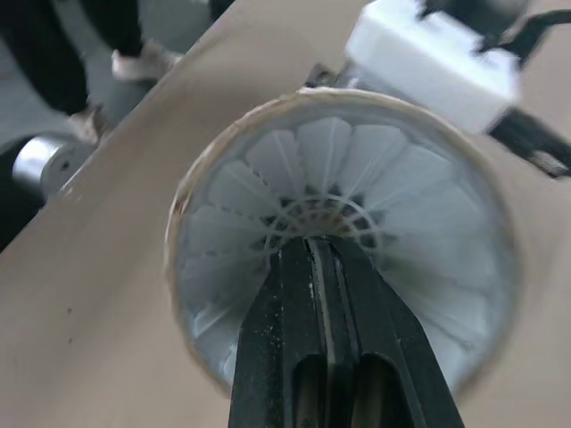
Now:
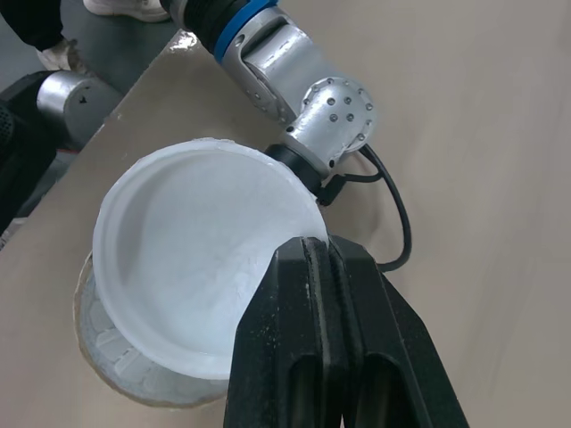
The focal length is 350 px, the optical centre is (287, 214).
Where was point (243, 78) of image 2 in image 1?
moved
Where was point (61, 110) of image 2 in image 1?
[38, 176]
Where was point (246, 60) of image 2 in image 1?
moved
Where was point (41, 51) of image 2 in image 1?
[70, 115]
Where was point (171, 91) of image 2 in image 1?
[142, 151]
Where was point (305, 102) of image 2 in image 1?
moved
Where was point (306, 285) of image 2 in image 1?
on the gripper
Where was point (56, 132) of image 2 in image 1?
[34, 201]
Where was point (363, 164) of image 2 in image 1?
hidden
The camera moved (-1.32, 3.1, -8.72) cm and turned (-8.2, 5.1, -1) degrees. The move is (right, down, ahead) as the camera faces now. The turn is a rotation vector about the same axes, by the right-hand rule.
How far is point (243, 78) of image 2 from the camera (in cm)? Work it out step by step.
Same point in image 1: it moved, so can't triangulate
Depth ≈ 24.9 cm
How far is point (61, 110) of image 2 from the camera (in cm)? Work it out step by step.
Same point in image 1: (38, 176)
Lens distortion: small
Corrected for the turn = (38, 176) rotated by (8.2, -5.1, 1) degrees = (-19, 114)
Disparity in x = -19 − 61 = -80 px
Pixels from centre = -19 − 287 = -306 px
Depth = (focal length × move right − pixels from centre × move ahead) / disparity = (350 × (-1.32) − (-306) × (-8.72)) / (-80) = (-462 − 2668.32) / (-80) = -3130.32 / (-80) = 39.1 cm
